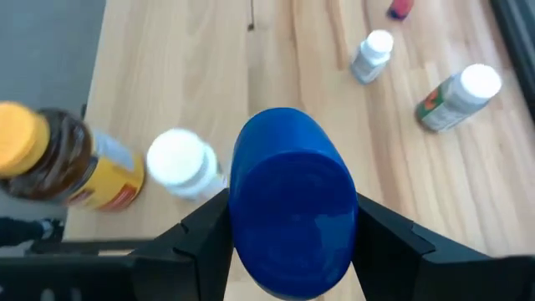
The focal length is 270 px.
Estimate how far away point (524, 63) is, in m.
0.477
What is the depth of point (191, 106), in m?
0.322
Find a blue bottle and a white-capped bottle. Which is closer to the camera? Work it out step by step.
Blue bottle: at (292, 201), depth ≈ 7.9 cm
White-capped bottle: at (372, 58), depth ≈ 43.1 cm
Compare the depths: 7.9 < 43.1
Closer: blue bottle
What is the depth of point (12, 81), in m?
1.415
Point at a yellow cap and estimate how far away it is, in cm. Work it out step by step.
Position in the image: (25, 130)
Edges: (25, 107), (25, 171)
Apparent size = 171 - 107 = 64 px
Real size ≈ 4.2 cm
Depth = focal length * real size / apparent size = 270 * 4.2 / 64 = 17.7 cm
